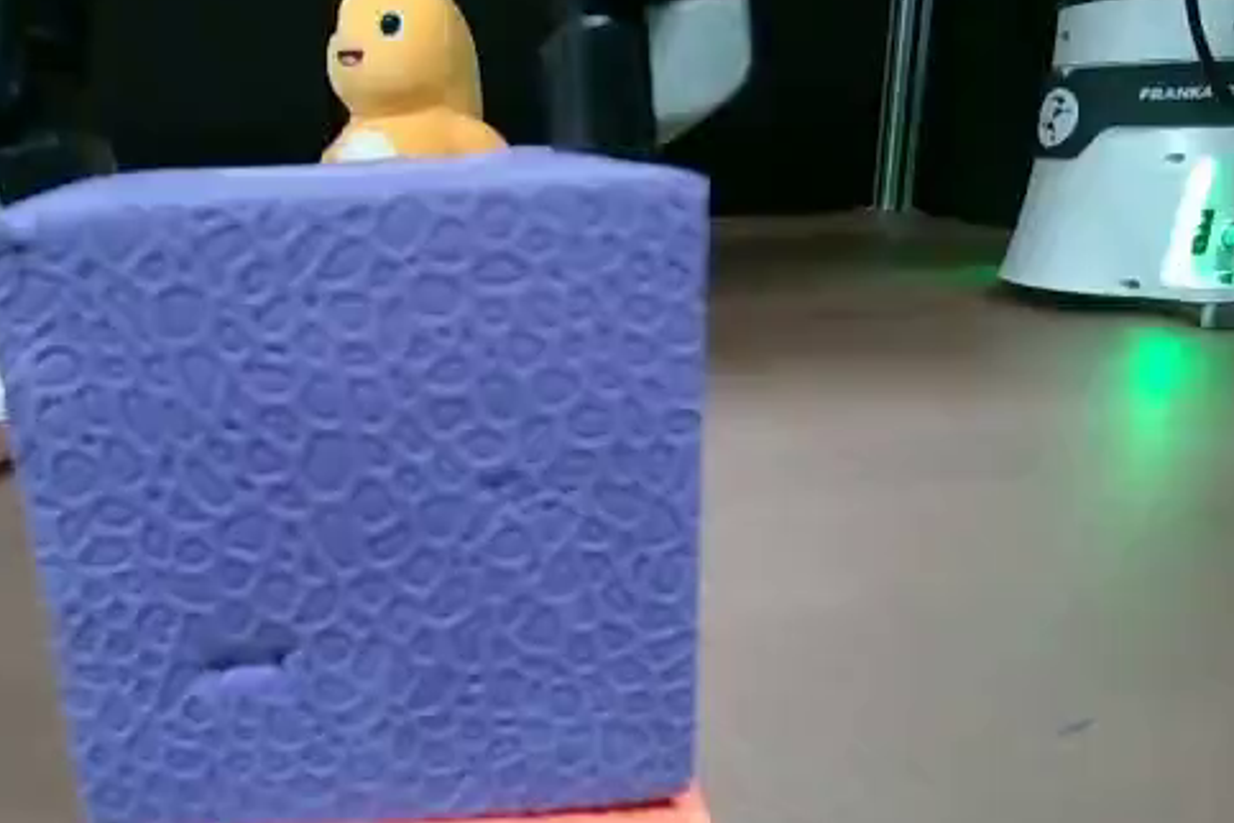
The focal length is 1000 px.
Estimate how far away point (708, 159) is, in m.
1.284
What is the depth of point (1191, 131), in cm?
59.6
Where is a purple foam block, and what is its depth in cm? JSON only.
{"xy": [358, 423], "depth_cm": 8.0}
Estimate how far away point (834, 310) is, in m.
0.682
